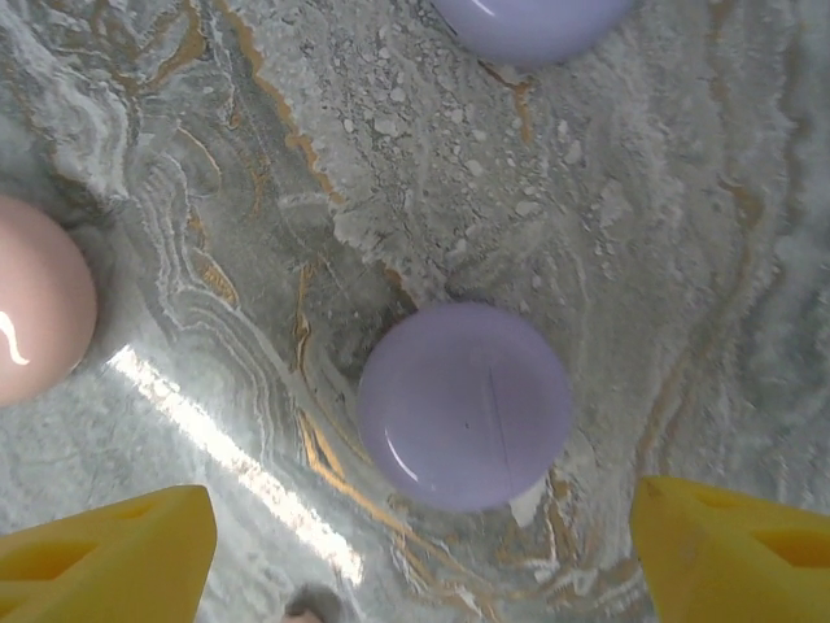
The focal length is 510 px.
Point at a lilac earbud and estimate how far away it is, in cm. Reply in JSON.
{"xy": [523, 33], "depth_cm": 10.1}
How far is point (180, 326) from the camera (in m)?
0.126
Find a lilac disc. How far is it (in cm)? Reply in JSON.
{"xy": [464, 395], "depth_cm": 11.1}
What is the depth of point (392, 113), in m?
0.119
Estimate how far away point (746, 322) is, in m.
0.129
